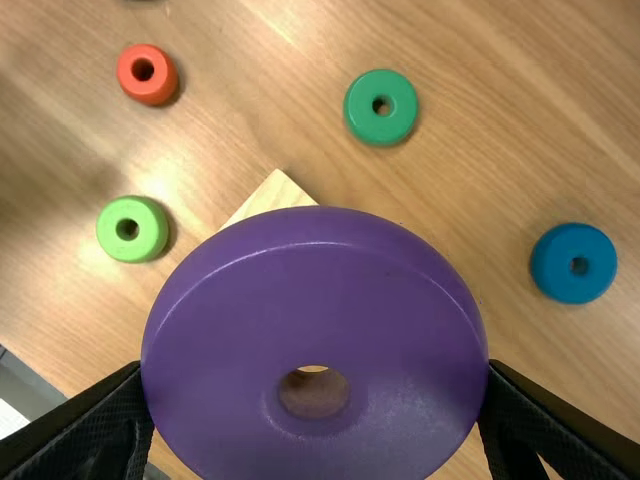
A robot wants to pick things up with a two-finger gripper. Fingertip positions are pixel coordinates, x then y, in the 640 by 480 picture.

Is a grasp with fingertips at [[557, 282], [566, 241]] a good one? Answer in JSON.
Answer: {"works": false, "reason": "too_narrow"}

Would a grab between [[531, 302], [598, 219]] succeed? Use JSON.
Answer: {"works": true}

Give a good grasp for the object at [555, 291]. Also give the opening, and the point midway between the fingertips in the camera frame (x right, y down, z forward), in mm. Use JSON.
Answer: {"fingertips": [[555, 312], [578, 211]], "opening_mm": 88, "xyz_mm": [215, 17, 326]}

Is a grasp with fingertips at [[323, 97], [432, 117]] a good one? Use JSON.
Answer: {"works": true}

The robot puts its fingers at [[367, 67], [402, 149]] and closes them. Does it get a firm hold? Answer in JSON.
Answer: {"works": true}

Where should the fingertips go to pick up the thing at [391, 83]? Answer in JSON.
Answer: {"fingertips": [[338, 79], [415, 143]]}

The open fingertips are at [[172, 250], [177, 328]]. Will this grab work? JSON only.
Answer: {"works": false, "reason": "finger_hits_object"}

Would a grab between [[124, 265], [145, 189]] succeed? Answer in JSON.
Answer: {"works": true}

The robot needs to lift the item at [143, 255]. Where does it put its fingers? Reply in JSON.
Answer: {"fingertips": [[131, 183], [144, 274]]}

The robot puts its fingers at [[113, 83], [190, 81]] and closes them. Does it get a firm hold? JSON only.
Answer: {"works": true}

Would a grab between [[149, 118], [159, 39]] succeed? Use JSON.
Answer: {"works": true}

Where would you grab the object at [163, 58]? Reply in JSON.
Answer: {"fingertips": [[124, 109], [178, 47]]}

